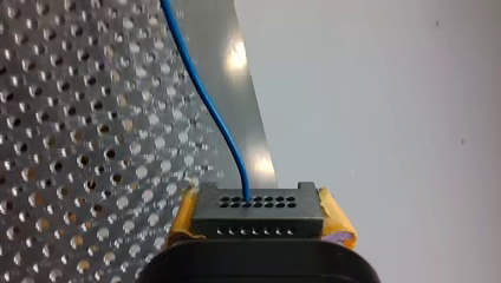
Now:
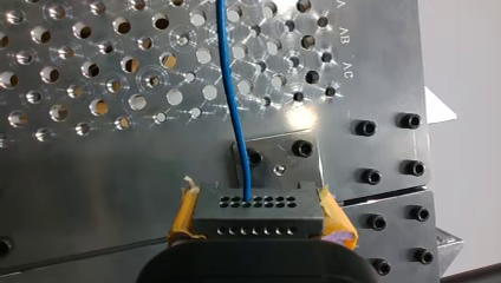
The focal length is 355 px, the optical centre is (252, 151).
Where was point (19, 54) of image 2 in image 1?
[6, 272]
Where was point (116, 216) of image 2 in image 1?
out of view
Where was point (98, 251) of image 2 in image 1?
out of view
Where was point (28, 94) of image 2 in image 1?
out of view
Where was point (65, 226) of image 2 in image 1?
out of view
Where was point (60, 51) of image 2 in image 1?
[34, 265]
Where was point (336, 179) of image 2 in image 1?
out of view
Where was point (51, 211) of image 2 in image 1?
out of view
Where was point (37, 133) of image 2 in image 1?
out of view
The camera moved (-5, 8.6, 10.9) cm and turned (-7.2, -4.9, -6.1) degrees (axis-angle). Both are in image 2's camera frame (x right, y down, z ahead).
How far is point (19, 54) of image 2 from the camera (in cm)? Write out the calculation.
In image 1: (6, 272)
Lens distortion: small
Corrected for the turn = (6, 272) rotated by (7.2, 4.9, 6.1) degrees = (47, 196)
Parallax in y = 196 - 54 = 142 px
Pixels from centre = 196 - 151 = 45 px
Depth = (focal length * move down - pixels from centre * move ahead) / parallax = (355 * 8.6 - 45 * 10.9) / 142 = (3053 - 490.5) / 142 = 2562.5 / 142 = 18.0 cm
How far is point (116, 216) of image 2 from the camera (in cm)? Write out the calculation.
In image 1: out of view, so can't triangulate
Estimated depth ≈ 19.9 cm
